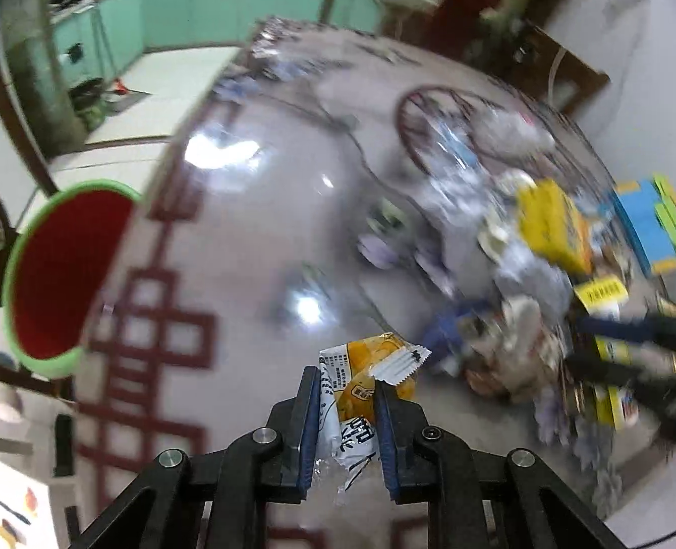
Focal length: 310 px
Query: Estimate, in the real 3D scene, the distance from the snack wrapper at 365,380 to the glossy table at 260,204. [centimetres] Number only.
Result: 17.4
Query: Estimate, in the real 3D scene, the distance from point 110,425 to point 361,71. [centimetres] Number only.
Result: 51.5
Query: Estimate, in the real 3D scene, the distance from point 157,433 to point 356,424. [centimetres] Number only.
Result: 12.9
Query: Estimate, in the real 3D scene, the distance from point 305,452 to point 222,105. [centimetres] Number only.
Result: 35.0
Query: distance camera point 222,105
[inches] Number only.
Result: 11.6
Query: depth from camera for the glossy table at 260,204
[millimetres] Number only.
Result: 236
